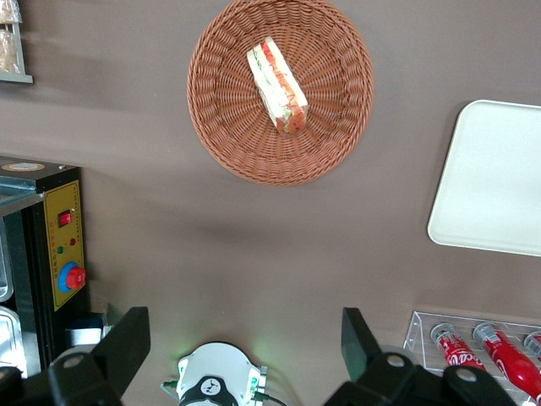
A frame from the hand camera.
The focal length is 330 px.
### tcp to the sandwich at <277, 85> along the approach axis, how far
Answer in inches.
Approx. 13.0 in

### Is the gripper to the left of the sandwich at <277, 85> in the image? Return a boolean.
True

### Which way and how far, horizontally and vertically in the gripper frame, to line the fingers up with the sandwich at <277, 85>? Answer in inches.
0.8 in to the right, 6.8 in up

